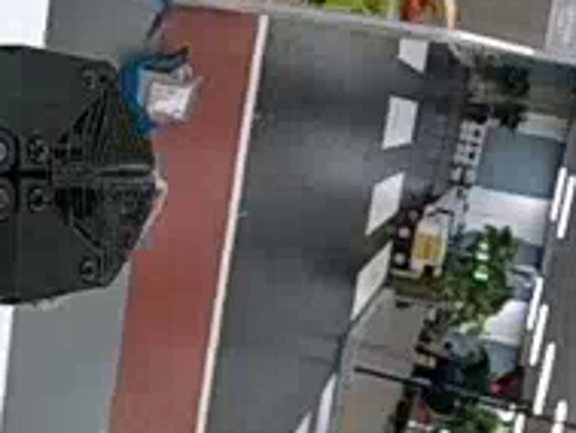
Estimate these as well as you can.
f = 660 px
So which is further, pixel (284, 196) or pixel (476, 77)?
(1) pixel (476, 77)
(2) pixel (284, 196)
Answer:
1
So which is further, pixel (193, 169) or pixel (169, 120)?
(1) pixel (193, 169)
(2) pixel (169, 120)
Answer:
1
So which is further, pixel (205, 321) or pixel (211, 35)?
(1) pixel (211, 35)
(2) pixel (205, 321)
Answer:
2
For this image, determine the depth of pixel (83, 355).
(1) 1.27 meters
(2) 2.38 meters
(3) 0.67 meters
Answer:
2
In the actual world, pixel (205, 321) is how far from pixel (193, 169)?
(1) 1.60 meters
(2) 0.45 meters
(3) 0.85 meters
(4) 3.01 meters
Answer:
3
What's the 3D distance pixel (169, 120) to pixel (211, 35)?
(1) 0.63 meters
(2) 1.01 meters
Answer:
1
